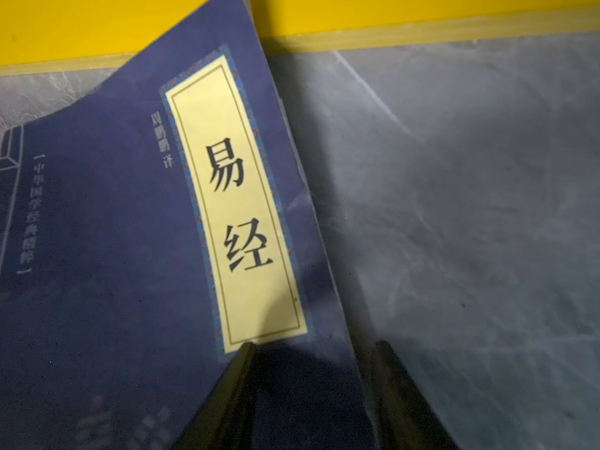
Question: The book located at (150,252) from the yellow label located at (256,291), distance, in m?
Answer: distance from the book located at (150,252) to the yellow label located at (256,291) is roughly 0.051m

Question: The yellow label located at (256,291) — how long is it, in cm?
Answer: Measured end to end, the yellow label located at (256,291) is approximately 9.6cm.

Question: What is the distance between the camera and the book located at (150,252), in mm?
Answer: From the viewpoint of this photo, the book located at (150,252) is 119mm away.

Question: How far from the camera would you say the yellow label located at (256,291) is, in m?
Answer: The z-distance from the camera to the yellow label located at (256,291) is 0.101m.

